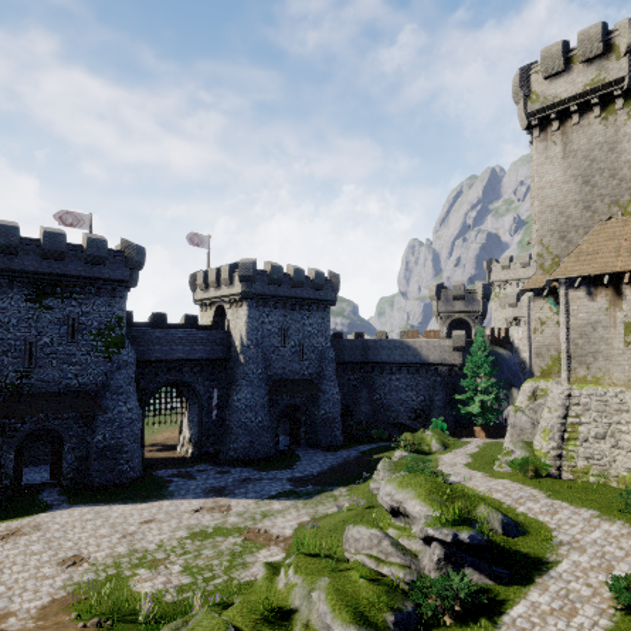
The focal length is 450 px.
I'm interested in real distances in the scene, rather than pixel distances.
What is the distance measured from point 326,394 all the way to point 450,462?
62.4 feet

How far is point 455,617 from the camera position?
11344 mm

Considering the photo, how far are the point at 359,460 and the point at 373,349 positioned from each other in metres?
15.6

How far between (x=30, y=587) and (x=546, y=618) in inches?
716

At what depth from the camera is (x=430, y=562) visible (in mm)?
13029

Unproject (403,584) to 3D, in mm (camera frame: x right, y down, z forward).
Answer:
(2562, 7765, 12931)

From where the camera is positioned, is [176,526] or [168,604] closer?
[168,604]

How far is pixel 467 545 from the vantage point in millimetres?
12567

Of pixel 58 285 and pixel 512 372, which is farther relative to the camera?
pixel 512 372

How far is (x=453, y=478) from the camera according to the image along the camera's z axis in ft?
77.4

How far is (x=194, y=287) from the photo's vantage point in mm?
48404

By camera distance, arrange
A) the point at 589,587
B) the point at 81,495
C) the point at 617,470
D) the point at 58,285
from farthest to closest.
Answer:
the point at 58,285, the point at 81,495, the point at 617,470, the point at 589,587

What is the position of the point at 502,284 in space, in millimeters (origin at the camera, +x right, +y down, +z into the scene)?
(28730, -4717, 67291)

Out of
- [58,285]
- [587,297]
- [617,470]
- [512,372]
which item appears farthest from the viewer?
[512,372]

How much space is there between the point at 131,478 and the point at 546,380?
29.0 m

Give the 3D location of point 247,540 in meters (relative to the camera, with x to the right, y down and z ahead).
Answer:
(-3.14, 10.67, 21.80)

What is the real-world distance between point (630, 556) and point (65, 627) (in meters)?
16.8

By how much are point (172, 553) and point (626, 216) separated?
28705 millimetres

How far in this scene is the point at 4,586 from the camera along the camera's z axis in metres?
18.3

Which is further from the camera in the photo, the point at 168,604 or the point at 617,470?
the point at 617,470

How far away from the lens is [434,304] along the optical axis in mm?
52661

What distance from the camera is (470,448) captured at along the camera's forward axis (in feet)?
104

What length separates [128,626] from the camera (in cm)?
1424
